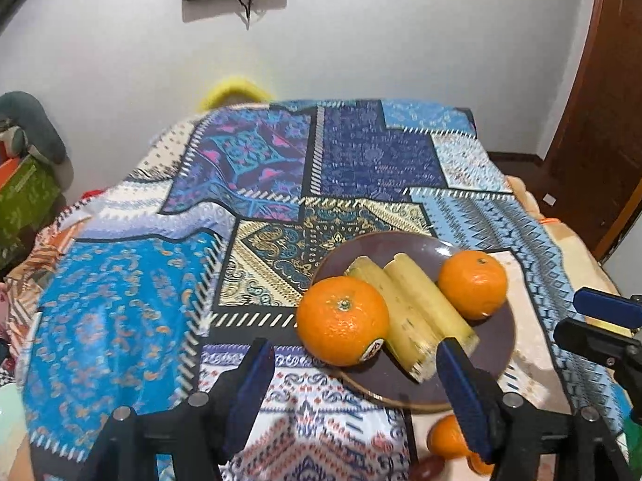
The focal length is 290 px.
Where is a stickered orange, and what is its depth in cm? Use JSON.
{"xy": [342, 327], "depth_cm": 17.8}
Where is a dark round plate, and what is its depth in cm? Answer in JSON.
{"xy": [384, 252], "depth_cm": 29.9}
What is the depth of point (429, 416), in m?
0.20
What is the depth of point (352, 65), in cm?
103.3
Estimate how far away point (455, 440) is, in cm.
16.5
